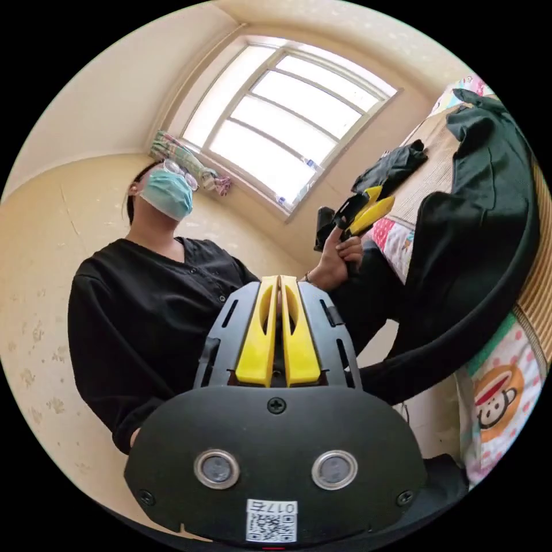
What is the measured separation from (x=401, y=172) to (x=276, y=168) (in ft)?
4.712

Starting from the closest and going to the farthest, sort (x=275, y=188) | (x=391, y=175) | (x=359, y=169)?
(x=391, y=175) < (x=359, y=169) < (x=275, y=188)

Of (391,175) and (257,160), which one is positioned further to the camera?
(257,160)

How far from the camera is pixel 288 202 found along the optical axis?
157.8cm

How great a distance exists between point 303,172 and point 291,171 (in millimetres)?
128

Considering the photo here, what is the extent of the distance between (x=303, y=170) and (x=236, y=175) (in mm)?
709

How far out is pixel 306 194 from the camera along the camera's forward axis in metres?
1.375

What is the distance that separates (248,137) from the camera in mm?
1329

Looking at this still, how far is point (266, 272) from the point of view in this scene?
131.3cm

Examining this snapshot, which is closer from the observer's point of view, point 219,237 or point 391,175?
point 391,175

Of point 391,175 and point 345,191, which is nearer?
point 391,175

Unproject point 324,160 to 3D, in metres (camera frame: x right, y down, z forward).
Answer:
(0.446, -1.126, 1.215)

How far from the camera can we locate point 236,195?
1.577m

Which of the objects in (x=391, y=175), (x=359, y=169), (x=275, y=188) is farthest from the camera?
(x=275, y=188)

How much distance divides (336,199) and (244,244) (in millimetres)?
931

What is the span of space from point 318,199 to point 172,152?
5.848ft

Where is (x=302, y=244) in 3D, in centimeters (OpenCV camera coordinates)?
(27.4, -39.8, 165.8)

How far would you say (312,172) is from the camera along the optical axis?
1.353 metres

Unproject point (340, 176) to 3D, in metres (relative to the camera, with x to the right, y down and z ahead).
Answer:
(0.567, -0.935, 1.185)

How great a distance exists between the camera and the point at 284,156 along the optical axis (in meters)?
1.357

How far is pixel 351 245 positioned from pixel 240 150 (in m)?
1.894

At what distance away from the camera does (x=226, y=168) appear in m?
1.491

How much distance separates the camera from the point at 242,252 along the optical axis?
1.289 metres
